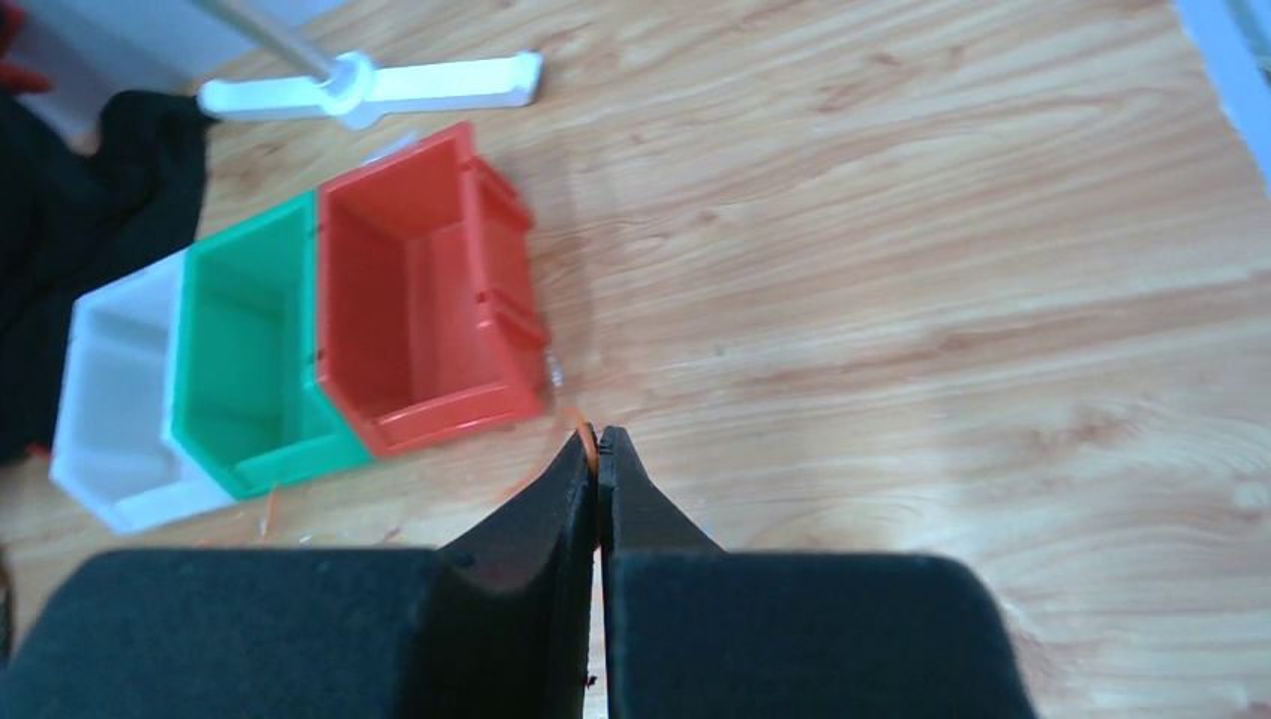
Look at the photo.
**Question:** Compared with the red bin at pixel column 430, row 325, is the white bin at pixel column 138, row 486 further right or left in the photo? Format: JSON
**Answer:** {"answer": "left"}

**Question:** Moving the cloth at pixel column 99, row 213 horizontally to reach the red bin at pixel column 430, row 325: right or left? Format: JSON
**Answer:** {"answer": "right"}

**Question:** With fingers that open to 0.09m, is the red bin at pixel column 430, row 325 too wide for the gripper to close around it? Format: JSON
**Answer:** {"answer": true}

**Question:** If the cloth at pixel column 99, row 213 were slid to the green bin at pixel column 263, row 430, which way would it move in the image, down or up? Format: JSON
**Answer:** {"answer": "down"}

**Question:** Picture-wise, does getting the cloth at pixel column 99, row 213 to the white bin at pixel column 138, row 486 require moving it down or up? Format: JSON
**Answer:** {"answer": "down"}

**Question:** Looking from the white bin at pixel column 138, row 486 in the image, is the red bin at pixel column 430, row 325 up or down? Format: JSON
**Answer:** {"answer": "up"}

